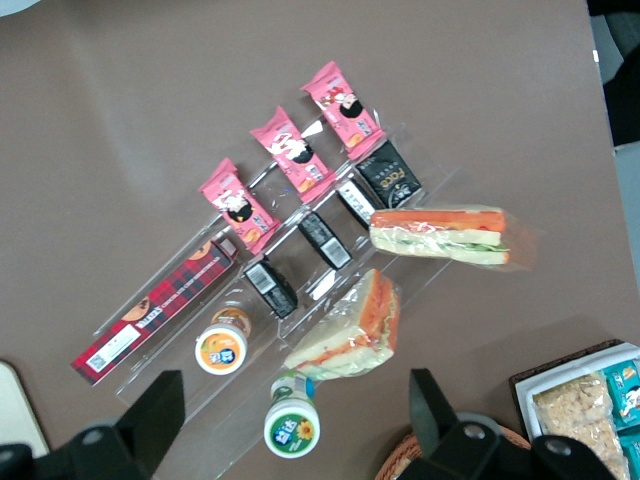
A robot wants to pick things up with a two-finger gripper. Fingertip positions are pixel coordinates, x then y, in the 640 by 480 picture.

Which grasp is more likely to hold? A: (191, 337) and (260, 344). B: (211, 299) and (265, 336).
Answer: A

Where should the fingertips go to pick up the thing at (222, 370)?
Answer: [[195, 327], [255, 353]]

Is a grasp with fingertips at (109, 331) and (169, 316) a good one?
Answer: No

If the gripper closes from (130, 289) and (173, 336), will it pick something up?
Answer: Yes

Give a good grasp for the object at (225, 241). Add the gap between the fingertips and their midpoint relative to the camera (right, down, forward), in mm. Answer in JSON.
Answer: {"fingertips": [[142, 289], [176, 323]], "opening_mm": 62, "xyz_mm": [-215, 87, 501]}

